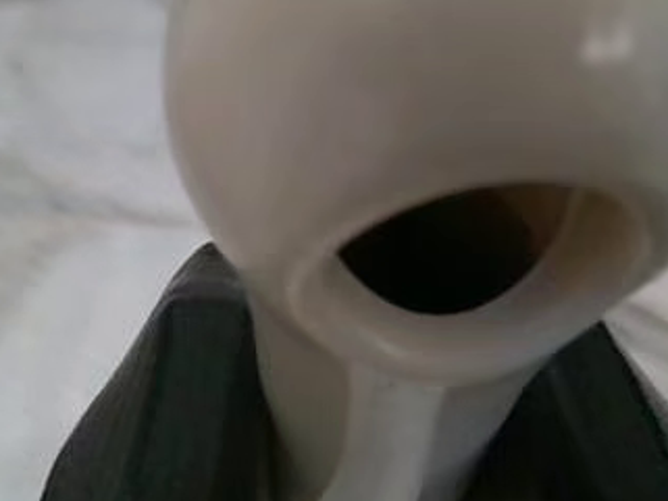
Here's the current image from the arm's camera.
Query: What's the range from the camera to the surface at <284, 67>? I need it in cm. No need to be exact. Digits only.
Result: 6
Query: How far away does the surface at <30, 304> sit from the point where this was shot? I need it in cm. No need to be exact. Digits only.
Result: 92
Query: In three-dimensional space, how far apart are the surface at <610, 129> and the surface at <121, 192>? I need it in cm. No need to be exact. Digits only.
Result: 98
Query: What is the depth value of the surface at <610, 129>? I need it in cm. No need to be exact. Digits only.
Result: 6
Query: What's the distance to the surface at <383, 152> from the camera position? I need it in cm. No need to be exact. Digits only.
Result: 6
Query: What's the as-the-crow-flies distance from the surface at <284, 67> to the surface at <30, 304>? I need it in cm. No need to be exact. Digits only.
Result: 92
